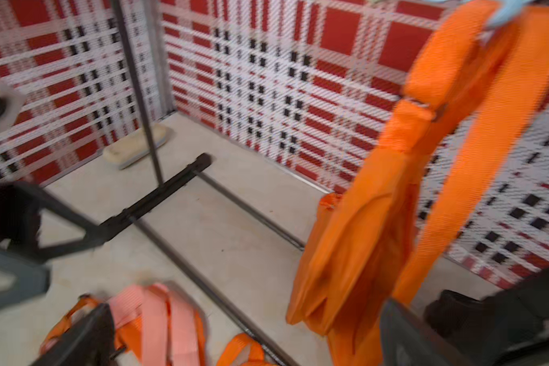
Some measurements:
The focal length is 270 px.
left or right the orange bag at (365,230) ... right
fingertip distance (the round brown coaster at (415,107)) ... not found
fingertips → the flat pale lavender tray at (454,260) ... not in view
